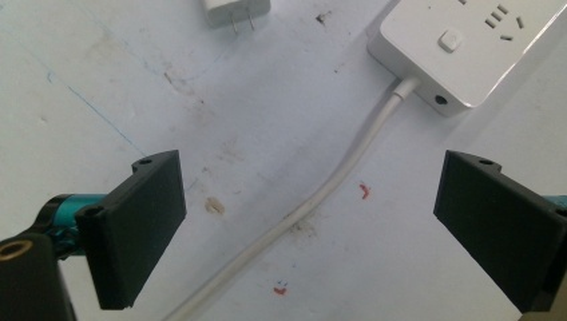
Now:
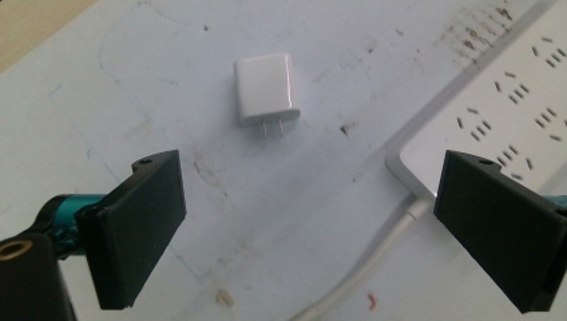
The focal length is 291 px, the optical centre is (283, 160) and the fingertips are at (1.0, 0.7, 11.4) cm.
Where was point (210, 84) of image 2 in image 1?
out of view
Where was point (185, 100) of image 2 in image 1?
[145, 8]
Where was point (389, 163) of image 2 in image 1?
[371, 48]
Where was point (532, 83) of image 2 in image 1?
out of view
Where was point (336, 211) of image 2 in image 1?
[320, 106]
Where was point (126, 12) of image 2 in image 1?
out of view
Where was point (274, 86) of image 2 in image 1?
out of view
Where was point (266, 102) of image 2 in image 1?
out of view
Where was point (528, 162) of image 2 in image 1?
[519, 21]
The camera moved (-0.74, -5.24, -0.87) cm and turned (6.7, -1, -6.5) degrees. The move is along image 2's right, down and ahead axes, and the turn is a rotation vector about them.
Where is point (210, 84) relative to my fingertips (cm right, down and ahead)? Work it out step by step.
In image 1: out of view, so can't triangulate
Depth by eye ≈ 25.3 cm
Right of the camera = (x - centre x) × depth / focal length = (210 - 283) × 25.3 / 291 = -6.3 cm
Down from the camera = (y - centre y) × depth / focal length = (84 - 160) × 25.3 / 291 = -6.6 cm
Offset = (right, down, depth) - fingertips = (-6.3, -6.6, 25.3) - (1.0, 0.7, 11.4) = (-7.3, -7.3, 13.9) cm
Is that point where the fingertips would close? no
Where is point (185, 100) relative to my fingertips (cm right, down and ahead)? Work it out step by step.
In image 1: (145, 8)
Lens distortion: small
With the camera's turn undone = (145, 8) rotated by (-6.7, 1, 6.5) degrees = (173, 37)
Disparity in y = 37 - 100 = -63 px
Pixels from centre = 37 - 160 = -123 px
Depth = (focal length × move down - pixels from centre × move ahead) / disparity = (291 × (-5.24) - (-123) × (-0.87)) / (-63) = (-1524.84 - 107.01) / (-63) = -1631.85 / (-63) = 25.9 cm
Right of the camera = (x - centre x) × depth / focal length = (185 - 283) × 25.9 / 291 = -8.7 cm
Down from the camera = (y - centre y) × depth / focal length = (100 - 160) × 25.9 / 291 = -5.3 cm
Offset = (right, down, depth) - fingertips = (-8.7, -5.3, 25.9) - (1.0, 0.7, 11.4) = (-9.7, -6.0, 14.5) cm
Is that point where the fingertips would close? no
